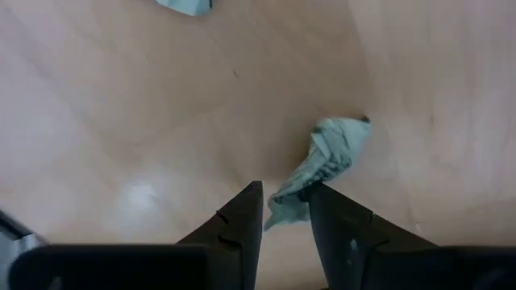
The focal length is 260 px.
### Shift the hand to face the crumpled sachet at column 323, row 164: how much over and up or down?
1.5 cm to the right and 1.2 cm up

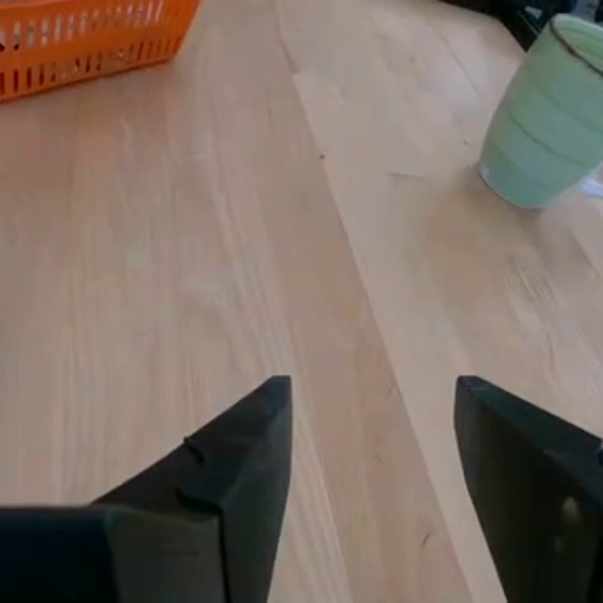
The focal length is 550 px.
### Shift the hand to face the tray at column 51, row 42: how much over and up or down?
14.2 cm to the left and 8.3 cm up

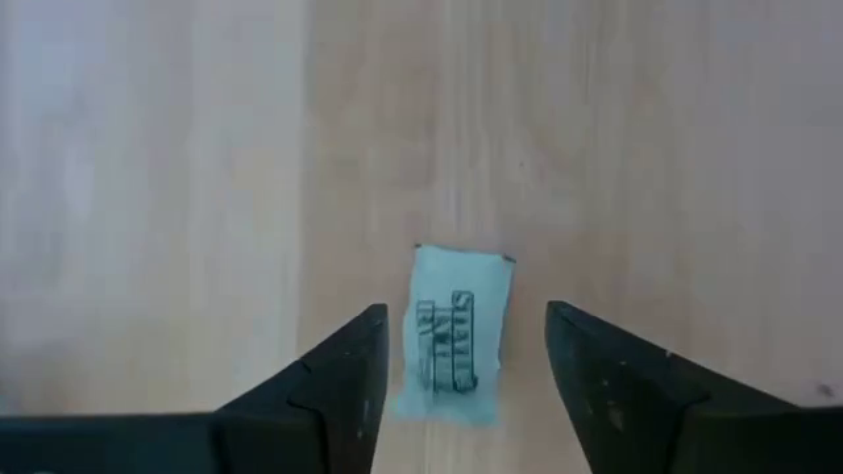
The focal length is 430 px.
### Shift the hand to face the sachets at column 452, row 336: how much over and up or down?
0.2 cm to the left and 1.6 cm down

